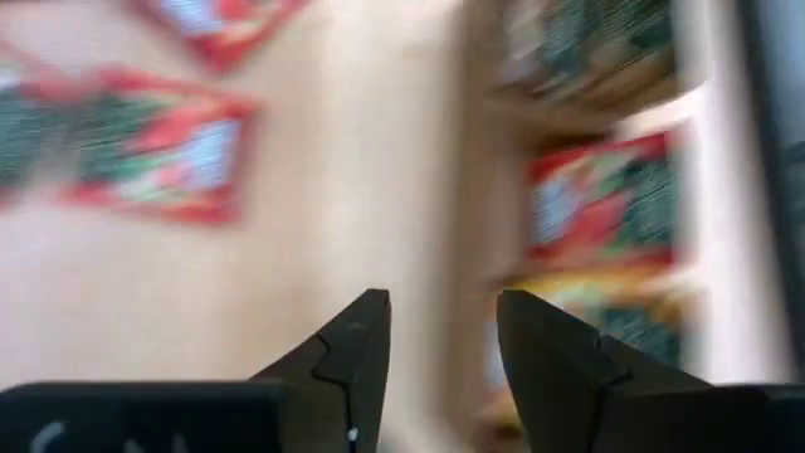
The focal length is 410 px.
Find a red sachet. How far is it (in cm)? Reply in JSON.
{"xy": [160, 131], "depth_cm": 18.6}
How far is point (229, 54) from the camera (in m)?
0.201
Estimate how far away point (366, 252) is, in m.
0.209
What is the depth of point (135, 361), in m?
0.174
